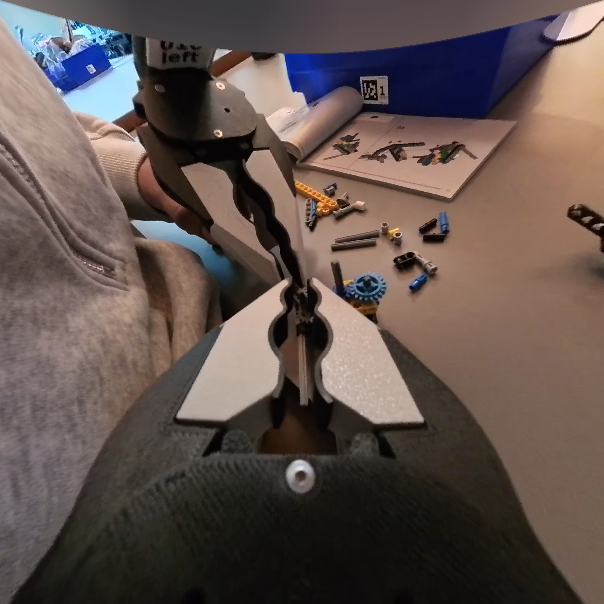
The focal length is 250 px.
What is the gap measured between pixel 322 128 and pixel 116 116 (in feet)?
2.256

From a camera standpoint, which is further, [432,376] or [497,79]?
[497,79]

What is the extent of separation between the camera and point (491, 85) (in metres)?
0.246

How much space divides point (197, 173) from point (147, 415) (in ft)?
0.484

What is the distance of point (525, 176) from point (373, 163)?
0.448 feet

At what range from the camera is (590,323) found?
0.144 metres

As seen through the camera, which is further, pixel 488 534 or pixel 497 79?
pixel 497 79

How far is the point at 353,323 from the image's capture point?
9.8cm

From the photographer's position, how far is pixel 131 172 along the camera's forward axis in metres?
0.210

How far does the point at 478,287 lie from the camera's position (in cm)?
17.3

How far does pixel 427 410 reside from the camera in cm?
6.7

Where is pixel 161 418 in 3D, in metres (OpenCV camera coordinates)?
(-0.036, 0.029, 0.064)

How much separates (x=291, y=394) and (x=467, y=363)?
11.1 centimetres

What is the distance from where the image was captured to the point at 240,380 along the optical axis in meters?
0.074

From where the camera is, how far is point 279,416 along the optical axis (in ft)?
0.250

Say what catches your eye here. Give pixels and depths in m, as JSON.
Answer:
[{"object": "grey axle", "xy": [304, 369], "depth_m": 0.162}, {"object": "blue bin", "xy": [425, 65], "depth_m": 0.266}, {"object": "open instruction booklet", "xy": [408, 157], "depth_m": 0.270}]

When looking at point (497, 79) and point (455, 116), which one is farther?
point (455, 116)

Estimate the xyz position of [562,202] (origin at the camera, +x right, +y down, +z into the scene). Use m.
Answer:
(0.197, -0.075, 0.192)
